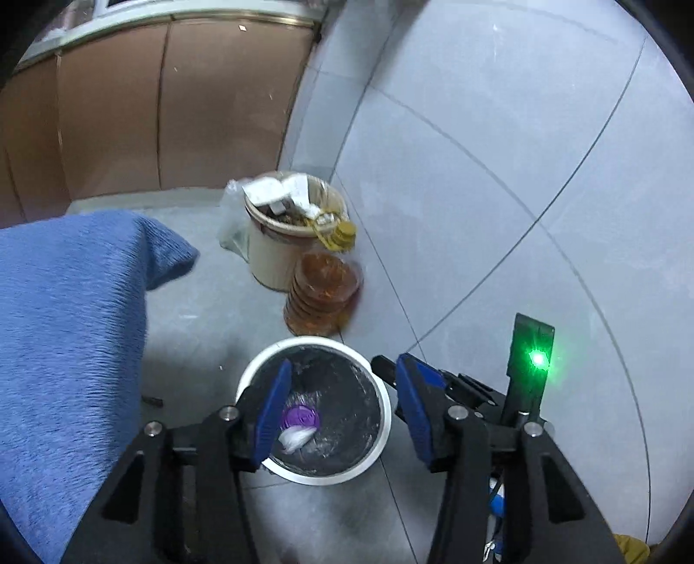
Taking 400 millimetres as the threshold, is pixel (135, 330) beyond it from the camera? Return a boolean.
False
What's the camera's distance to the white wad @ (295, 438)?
The camera is 477 millimetres from the white wad @ (295, 438).
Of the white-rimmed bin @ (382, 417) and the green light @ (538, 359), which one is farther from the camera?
The white-rimmed bin is more distant.
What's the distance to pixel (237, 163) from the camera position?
Around 819 millimetres.
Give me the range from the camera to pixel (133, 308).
201 millimetres from the camera.
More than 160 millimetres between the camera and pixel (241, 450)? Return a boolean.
False
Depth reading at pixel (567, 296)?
About 220 millimetres.
